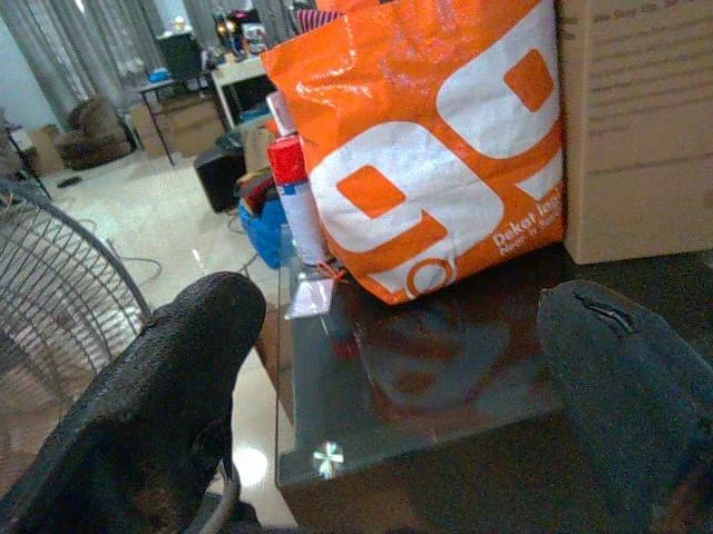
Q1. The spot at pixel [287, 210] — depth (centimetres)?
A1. 63.4 cm.

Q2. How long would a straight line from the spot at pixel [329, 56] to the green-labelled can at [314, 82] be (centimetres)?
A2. Green-labelled can not found.

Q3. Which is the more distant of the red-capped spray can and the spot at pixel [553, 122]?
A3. The red-capped spray can.

